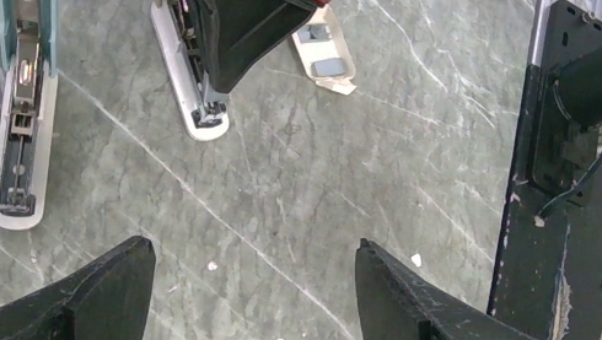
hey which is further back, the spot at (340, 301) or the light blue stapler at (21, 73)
The spot at (340, 301)

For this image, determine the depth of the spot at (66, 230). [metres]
0.319 metres

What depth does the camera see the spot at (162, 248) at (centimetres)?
34.0 centimetres

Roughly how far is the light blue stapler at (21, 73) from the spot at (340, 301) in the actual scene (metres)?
0.254 metres

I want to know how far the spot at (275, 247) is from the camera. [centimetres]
37.0 centimetres

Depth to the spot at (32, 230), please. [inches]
12.3 inches

